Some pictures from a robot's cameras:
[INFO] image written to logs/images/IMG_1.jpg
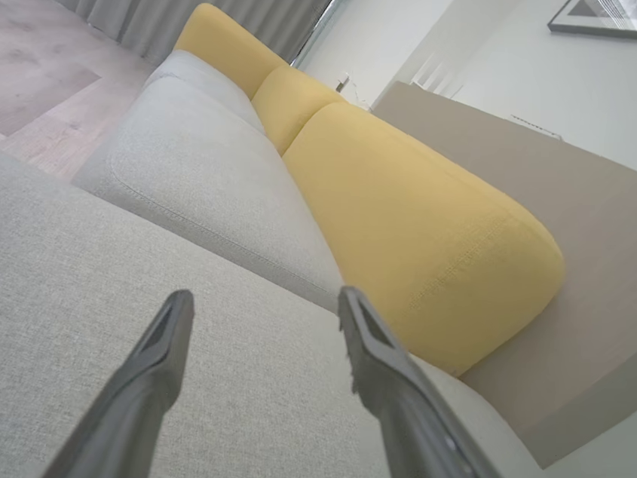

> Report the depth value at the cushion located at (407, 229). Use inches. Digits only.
33.1
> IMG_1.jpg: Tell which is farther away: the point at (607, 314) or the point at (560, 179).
point at (560, 179)
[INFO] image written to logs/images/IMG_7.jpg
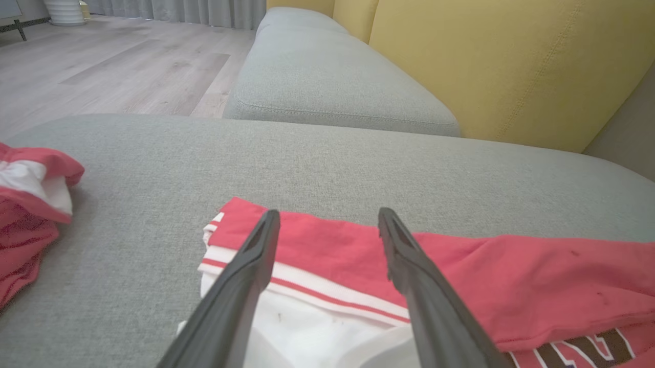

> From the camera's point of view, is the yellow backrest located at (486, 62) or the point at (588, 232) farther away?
yellow backrest located at (486, 62)
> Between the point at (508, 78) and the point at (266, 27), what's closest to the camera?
point at (508, 78)
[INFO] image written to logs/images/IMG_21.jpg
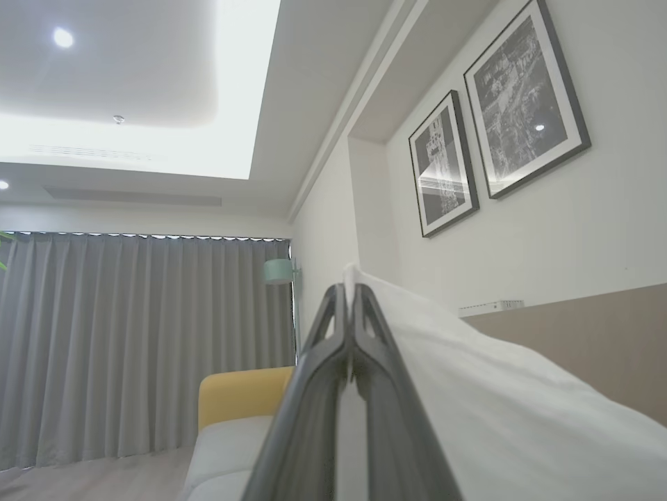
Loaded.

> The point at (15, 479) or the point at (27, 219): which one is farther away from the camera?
point at (27, 219)
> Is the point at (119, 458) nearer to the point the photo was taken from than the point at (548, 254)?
nope
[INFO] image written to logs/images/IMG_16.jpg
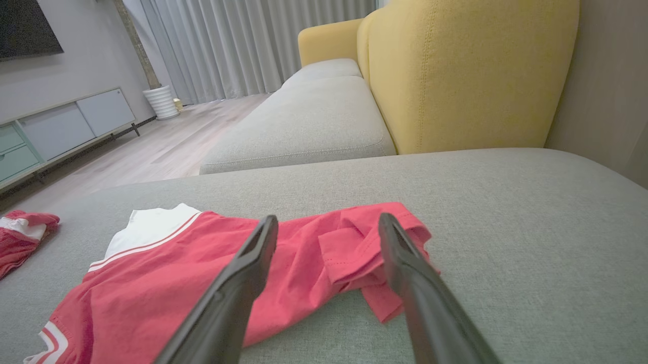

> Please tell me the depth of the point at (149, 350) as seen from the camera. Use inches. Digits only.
7.6
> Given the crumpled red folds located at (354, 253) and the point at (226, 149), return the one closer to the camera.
crumpled red folds located at (354, 253)
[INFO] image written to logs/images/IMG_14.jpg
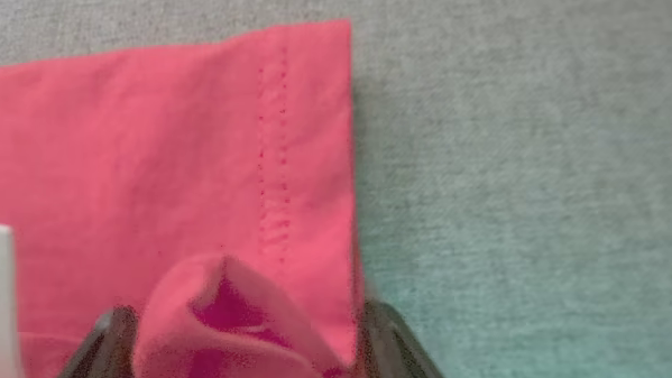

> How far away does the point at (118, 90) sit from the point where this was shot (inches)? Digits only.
4.4
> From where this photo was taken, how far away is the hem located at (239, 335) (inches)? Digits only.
3.3
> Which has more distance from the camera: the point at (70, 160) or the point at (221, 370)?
point at (70, 160)
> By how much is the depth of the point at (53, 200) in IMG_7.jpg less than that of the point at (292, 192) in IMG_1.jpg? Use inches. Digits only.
35.3
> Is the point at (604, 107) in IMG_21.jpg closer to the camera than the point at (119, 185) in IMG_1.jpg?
nope
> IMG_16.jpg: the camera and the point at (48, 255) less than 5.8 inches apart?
nope
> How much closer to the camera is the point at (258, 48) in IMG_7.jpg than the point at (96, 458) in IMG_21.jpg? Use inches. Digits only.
81.3
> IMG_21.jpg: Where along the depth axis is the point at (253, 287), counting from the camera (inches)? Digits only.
148.1
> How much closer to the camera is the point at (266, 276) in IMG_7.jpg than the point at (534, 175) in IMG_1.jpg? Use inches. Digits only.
38.5
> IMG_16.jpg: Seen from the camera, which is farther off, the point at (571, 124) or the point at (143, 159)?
point at (143, 159)
